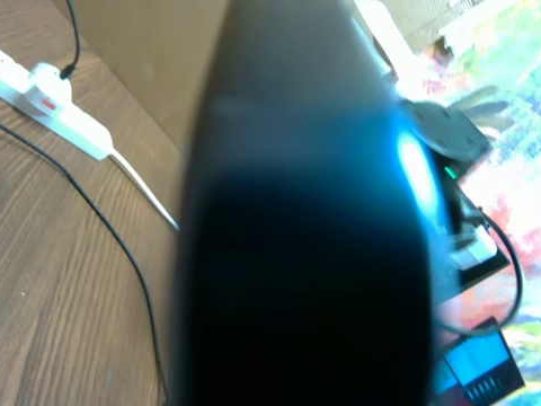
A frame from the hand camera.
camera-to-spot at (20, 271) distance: 33.0cm.
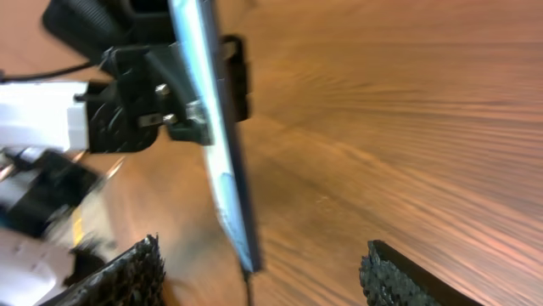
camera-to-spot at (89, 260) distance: 38.2cm.
